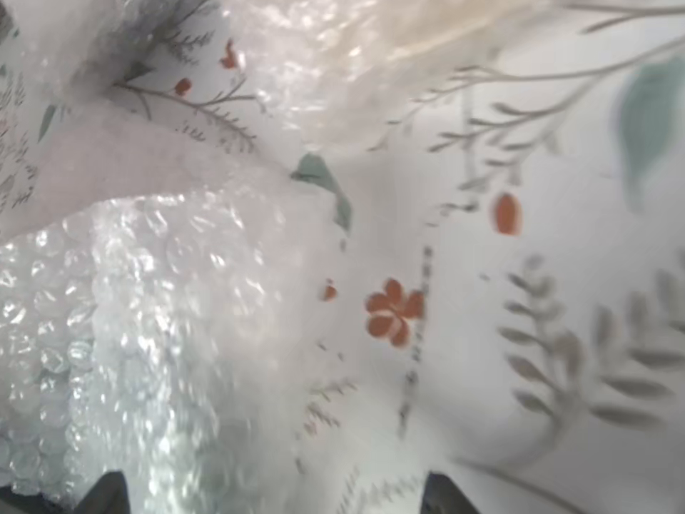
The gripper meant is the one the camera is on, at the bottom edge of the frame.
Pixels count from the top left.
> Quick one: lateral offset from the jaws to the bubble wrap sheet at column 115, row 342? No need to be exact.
4 cm left
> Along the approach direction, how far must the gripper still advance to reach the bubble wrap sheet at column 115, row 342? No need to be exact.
4 cm
